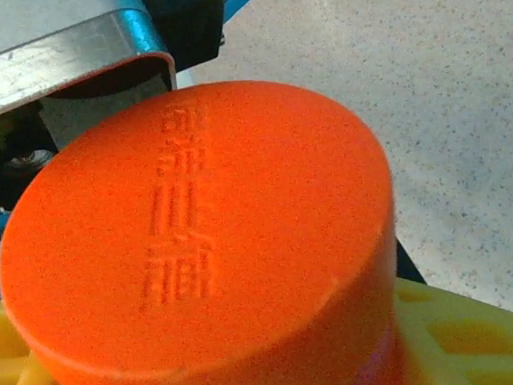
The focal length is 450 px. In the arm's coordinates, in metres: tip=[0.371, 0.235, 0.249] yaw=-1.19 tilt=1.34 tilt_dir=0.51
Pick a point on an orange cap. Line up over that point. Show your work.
Orange cap: pixel (200, 250)
Going straight down, the gripper lands at: (242, 296)
Offset right in the image ≈ 0.016 m, ignoring height (the point only appears left of the landing spot because of the viewpoint)
Offset up in the image ≈ -0.017 m, ignoring height (the point only appears above the landing spot because of the viewpoint)
Image right, in the arm's axes = (cos(yaw), sin(yaw)) = (cos(-1.19), sin(-1.19)) = (0.372, -0.928)
Image up, in the arm's axes = (-sin(yaw), cos(yaw)) = (0.928, 0.372)
Move = offset right · image right + offset up · image up = 0.016 · (0.372, -0.928) + (-0.017) · (0.928, 0.372) = (-0.010, -0.021) m
New position = tip + move = (0.371, 0.235) + (-0.010, -0.021) = (0.361, 0.214) m
Distance to move = √((-0.010)² + (-0.021)²) = 0.023 m
Lined up already (within 0.02 m)? 0.023 ≥ 0.02, so no
